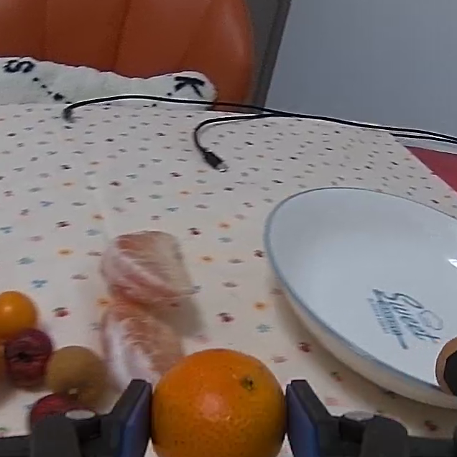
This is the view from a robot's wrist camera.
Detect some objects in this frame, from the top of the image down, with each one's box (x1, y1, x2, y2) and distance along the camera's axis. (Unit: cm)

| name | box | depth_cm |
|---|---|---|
| peeled citrus segment | [101, 231, 195, 306] | 25.4 |
| peeled citrus segment | [101, 299, 183, 390] | 23.0 |
| brown round fruit | [3, 328, 54, 387] | 21.7 |
| brown round fruit | [45, 346, 108, 407] | 20.9 |

